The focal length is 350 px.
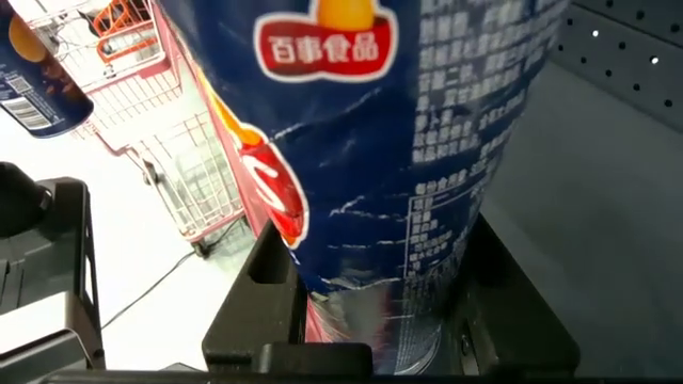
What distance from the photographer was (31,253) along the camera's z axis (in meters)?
0.44

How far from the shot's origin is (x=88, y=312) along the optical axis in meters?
0.41

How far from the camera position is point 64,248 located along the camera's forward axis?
440 mm

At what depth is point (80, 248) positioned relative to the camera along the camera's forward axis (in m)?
0.44

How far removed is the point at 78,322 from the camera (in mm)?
383

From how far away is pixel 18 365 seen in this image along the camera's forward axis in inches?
13.85

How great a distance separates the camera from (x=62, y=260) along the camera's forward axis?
429 mm
